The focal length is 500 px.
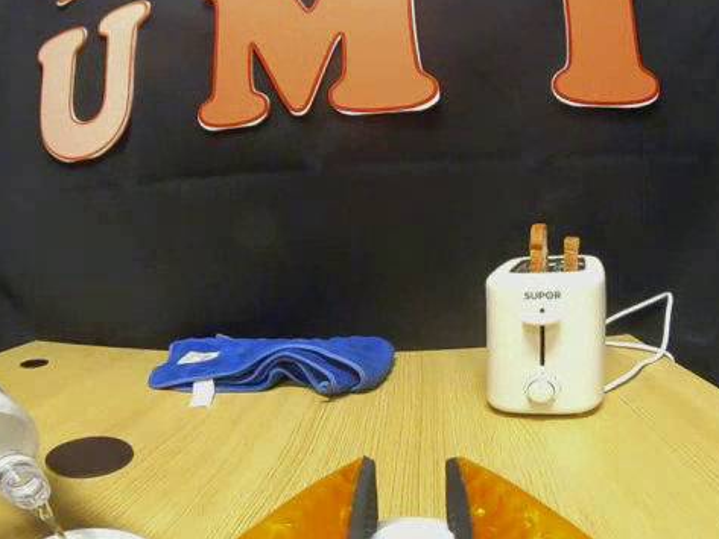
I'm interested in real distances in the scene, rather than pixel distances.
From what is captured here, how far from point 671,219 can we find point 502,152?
262 mm

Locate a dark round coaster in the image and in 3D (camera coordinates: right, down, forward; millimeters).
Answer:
(90, 454), at (-291, 225, 429)

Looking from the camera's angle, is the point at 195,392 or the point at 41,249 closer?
the point at 195,392

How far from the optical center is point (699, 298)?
22.61 inches

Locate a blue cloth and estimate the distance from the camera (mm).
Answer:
[271, 365], 643 mm

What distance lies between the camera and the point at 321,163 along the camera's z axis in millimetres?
691

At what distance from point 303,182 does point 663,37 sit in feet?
1.90

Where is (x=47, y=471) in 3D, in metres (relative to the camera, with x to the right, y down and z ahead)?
(-0.322, 0.234, 0.381)

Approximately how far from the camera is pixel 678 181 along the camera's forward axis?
549 millimetres

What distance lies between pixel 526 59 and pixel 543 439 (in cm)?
53.9

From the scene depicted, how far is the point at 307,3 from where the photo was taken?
648 mm

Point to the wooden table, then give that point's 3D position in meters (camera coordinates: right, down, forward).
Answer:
(718, 510), at (0.241, 0.197, 0.229)

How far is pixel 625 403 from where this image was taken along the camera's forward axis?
0.45 m

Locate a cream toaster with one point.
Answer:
(546,334)

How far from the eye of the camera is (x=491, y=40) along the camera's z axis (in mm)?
585

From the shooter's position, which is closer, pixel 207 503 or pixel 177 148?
pixel 207 503

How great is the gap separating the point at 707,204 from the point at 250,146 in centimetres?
67.9

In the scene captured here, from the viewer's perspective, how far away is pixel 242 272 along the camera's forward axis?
29.82 inches

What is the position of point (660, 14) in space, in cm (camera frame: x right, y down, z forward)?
(41.1, -40.3, 49.3)

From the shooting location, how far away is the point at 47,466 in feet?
1.28

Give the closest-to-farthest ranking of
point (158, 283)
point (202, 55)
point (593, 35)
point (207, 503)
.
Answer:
point (207, 503) → point (593, 35) → point (202, 55) → point (158, 283)
